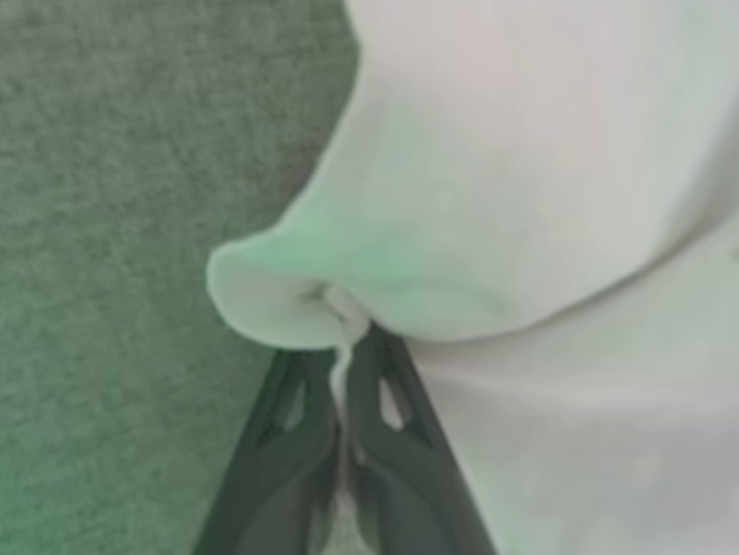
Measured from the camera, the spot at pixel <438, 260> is 8.4 centimeters away.
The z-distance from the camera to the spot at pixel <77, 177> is 7.1 centimeters.
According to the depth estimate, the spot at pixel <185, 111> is 7.1 centimeters from the camera.
